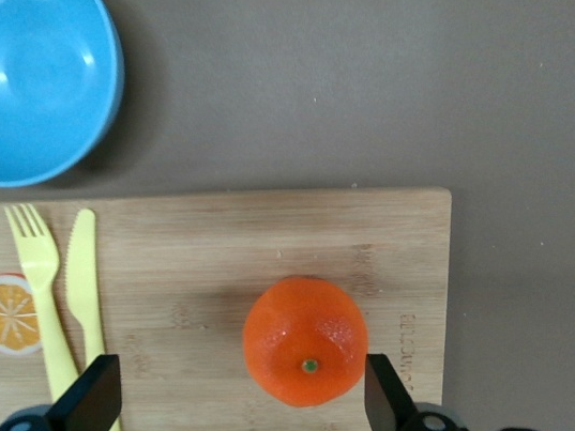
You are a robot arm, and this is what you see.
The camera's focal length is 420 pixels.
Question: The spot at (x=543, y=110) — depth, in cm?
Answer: 27.2 cm

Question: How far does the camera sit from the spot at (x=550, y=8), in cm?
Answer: 26.1 cm

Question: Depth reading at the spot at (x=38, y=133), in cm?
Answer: 25.1 cm

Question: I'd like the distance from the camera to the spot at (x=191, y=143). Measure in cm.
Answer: 27.1 cm

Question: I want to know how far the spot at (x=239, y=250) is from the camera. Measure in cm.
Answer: 27.2 cm

